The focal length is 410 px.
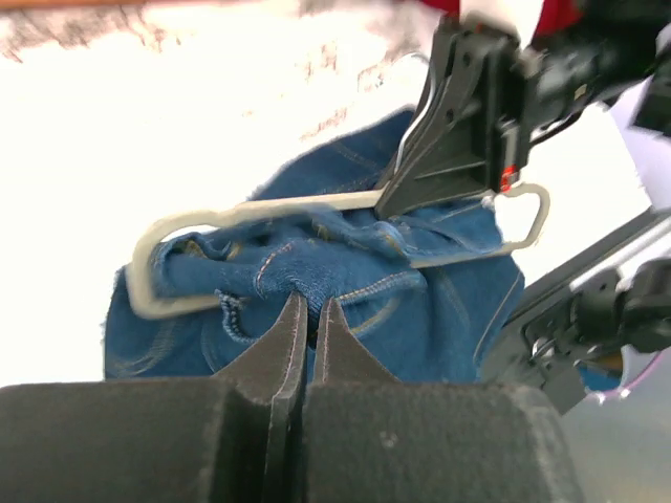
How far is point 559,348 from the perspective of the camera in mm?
486

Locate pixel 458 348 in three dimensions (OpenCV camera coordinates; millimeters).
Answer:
(119, 91, 406)

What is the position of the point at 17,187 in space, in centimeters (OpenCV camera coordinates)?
(-25.0, -5.4, 31.6)

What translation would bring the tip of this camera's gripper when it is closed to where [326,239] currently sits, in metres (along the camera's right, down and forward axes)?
(-0.001, -0.029, 0.101)

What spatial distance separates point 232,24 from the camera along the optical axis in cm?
41.3

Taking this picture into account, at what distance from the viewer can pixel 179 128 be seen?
373 millimetres

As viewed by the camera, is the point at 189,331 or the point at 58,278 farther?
the point at 58,278

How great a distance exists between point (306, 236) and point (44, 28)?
30.5 cm

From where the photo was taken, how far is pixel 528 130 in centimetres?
25.1

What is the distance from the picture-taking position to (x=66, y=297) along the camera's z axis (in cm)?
31.5

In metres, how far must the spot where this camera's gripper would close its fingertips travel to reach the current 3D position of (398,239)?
0.127

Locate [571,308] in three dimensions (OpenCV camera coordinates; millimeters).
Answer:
(288, 64, 502)

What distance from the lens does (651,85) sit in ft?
0.805

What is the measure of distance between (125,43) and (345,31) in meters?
0.233

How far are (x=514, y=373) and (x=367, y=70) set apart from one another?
38.4cm

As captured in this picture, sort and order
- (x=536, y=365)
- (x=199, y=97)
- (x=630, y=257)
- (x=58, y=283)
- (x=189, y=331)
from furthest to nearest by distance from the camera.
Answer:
(x=630, y=257) > (x=536, y=365) > (x=199, y=97) > (x=58, y=283) > (x=189, y=331)

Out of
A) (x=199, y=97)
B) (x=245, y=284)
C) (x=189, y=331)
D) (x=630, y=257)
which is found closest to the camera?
(x=245, y=284)

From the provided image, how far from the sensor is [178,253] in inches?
9.35

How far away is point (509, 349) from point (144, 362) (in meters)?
0.383

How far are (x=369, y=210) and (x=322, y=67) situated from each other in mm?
235

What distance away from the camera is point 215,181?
37.7 cm

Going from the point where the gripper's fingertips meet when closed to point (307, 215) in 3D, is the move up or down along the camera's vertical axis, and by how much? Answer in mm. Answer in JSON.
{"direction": "up", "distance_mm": 44}

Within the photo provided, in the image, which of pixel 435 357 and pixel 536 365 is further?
pixel 536 365

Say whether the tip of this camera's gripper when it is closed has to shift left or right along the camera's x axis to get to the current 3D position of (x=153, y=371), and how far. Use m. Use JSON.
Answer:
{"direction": "left", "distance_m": 0.117}

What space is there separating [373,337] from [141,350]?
199mm

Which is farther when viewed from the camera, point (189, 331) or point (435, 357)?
point (435, 357)

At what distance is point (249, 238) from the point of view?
0.822 feet
